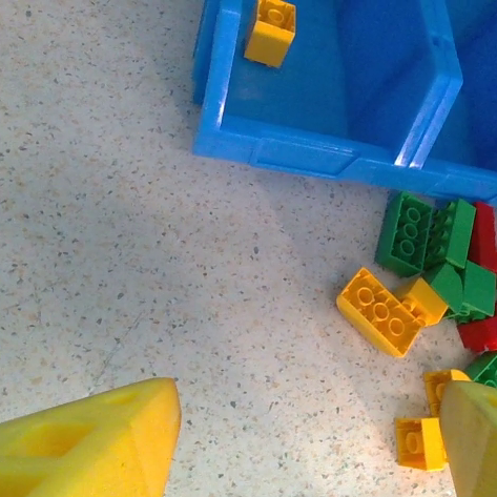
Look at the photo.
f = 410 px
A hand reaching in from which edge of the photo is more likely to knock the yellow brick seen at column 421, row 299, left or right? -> right
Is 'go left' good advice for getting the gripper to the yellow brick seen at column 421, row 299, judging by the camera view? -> no
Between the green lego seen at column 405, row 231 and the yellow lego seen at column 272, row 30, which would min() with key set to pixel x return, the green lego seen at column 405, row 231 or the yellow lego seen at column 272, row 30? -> the yellow lego
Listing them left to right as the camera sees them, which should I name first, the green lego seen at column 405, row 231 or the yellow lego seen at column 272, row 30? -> the yellow lego
